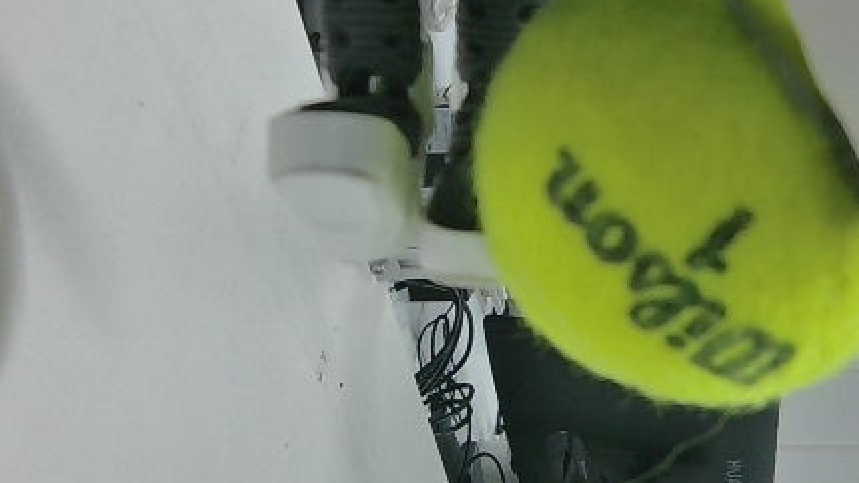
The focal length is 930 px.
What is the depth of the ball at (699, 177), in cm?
10.1
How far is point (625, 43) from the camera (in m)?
0.096
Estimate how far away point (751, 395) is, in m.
0.111
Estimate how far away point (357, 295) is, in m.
0.655
